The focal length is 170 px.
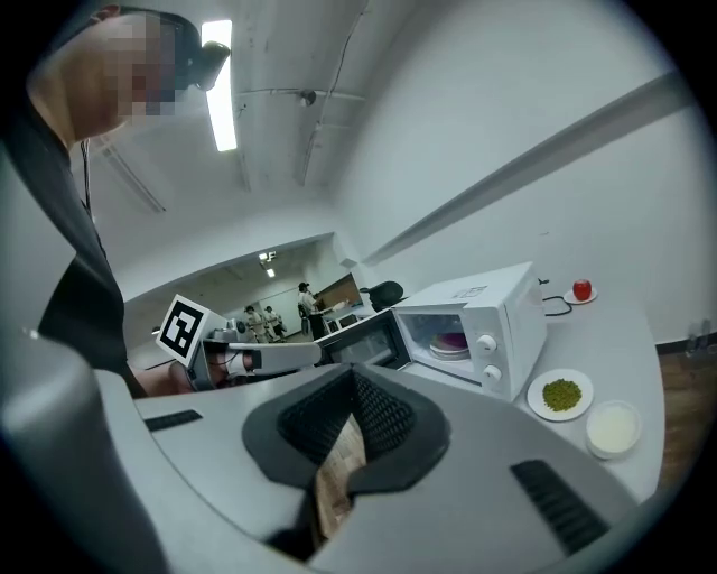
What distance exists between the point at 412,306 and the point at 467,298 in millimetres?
194

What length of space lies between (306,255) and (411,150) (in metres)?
4.485

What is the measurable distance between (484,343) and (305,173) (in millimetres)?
3115

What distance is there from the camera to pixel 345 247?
113.17 inches

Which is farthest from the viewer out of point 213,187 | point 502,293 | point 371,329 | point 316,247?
point 316,247

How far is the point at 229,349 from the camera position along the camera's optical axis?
0.495 feet

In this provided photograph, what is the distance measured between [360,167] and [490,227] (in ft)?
5.513

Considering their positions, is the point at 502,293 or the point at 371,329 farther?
the point at 371,329

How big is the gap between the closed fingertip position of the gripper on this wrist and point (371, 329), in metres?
0.532

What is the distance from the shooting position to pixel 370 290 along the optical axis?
1146 mm

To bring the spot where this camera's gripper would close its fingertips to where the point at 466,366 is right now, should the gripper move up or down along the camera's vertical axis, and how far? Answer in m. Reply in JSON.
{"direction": "down", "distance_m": 0.191}

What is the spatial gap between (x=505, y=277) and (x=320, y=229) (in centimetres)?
280.3

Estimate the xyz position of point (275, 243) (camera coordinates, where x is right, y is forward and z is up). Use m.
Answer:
(-1.276, 2.522, 0.615)

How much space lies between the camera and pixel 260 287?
5043mm

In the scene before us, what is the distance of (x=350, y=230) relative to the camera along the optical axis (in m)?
2.786

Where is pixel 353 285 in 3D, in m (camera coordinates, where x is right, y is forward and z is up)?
(-0.034, 3.538, -0.062)

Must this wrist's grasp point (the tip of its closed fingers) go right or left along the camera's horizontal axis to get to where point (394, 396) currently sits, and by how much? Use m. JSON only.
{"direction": "right", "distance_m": 0.025}

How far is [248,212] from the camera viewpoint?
2378 mm

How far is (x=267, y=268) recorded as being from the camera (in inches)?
199.29

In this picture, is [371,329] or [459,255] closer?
[371,329]

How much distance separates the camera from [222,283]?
181.18 inches

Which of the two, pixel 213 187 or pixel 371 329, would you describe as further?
pixel 213 187

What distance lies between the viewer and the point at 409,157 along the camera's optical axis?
1.315 m

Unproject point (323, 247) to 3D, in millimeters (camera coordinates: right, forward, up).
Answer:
(-808, 4204, 893)

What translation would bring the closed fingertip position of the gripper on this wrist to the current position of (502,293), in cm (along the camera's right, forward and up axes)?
(30.6, 17.3, 3.1)

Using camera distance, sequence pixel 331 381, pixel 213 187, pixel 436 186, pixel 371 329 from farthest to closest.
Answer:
pixel 213 187 > pixel 436 186 > pixel 371 329 > pixel 331 381

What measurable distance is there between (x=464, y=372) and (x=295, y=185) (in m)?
3.373
